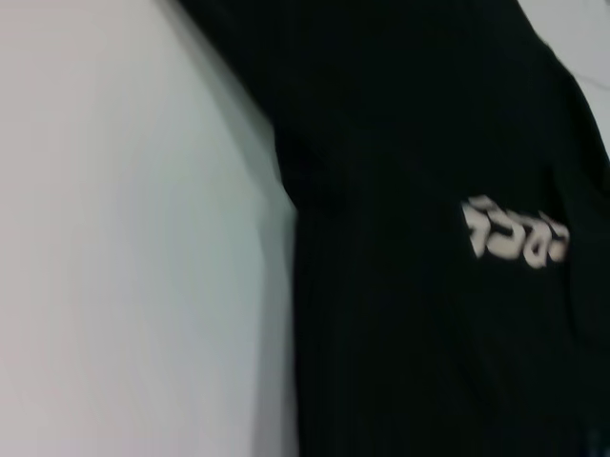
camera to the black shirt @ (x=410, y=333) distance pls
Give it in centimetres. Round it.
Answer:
31
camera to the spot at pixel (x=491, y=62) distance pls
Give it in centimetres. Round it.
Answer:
56
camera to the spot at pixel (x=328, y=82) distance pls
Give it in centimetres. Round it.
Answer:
39
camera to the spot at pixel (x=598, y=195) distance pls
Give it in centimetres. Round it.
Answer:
55
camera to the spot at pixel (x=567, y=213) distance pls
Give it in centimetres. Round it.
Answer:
50
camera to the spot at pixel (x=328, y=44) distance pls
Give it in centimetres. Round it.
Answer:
41
